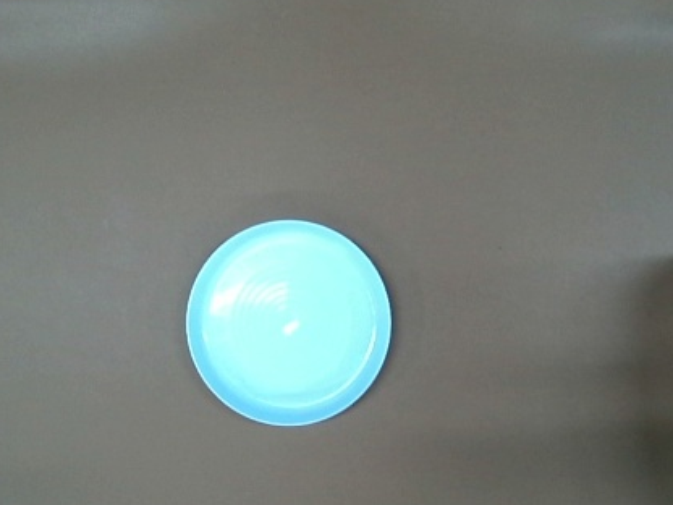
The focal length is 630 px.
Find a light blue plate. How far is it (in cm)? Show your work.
Location: (287, 303)
Opposite edges: (186, 322), (390, 322)
Apparent size = 390 - 186 = 204 px
Physical size ~ 18.5 cm
Distance from the camera = focal length * physical size / apparent size = 630 * 18.5 / 204 = 57.1 cm
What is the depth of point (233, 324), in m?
0.578
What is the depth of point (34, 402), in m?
0.589
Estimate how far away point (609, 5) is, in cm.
57.8
